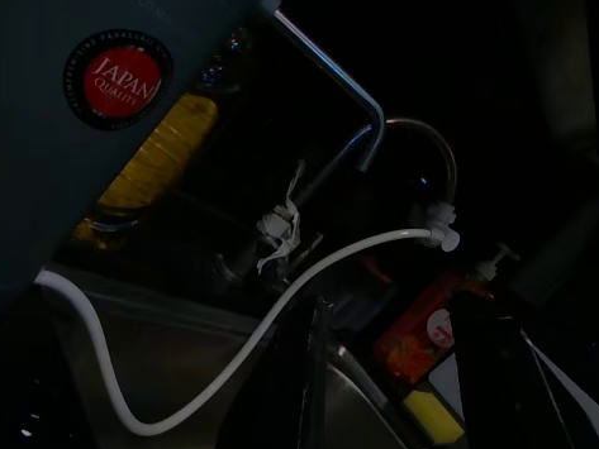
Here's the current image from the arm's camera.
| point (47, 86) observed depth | 211mm |
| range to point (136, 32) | 213mm |
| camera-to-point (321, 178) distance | 579mm |
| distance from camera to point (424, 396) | 687mm |
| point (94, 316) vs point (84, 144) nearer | point (84, 144) |
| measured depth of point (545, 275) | 779mm |
